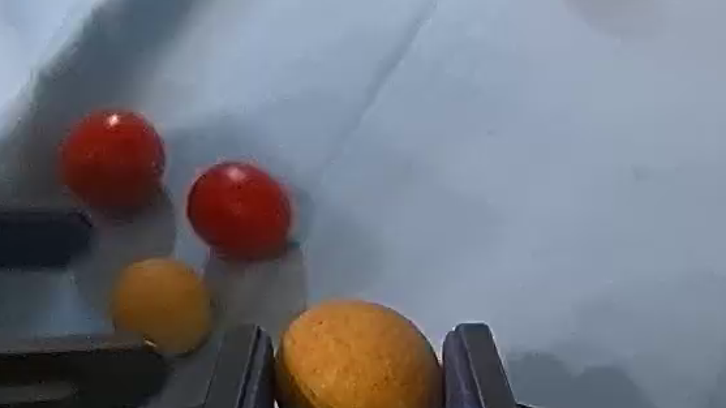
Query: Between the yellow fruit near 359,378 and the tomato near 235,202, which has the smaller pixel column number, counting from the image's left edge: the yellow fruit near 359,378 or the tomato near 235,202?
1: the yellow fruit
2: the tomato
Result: 2
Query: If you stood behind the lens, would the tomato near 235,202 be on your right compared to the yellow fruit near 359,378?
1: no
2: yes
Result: 1
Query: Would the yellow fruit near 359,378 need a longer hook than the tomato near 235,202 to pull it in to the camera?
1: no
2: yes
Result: 1
